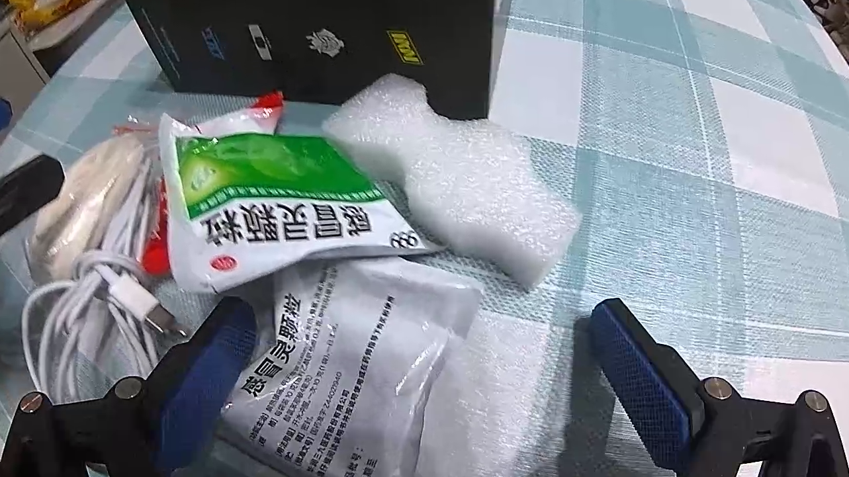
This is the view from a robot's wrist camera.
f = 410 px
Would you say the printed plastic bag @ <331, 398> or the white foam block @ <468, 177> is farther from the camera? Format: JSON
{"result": "white foam block"}
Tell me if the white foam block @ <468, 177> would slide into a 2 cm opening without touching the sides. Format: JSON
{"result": false}
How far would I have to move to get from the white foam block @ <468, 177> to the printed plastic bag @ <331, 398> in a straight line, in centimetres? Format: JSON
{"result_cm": 7.9}
